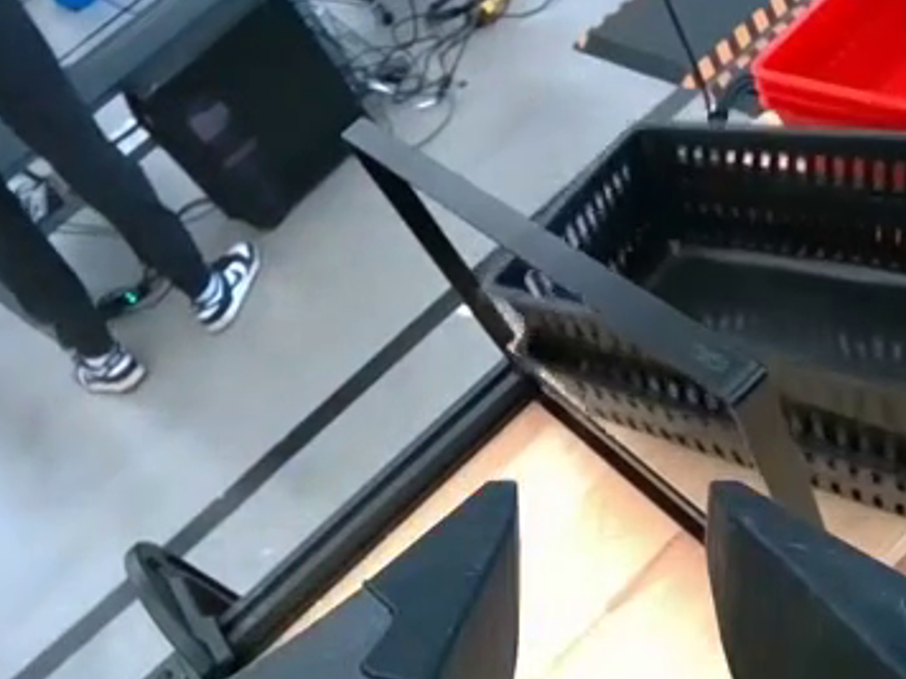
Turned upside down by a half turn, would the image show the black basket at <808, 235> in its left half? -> yes
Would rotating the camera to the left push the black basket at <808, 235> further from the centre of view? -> yes
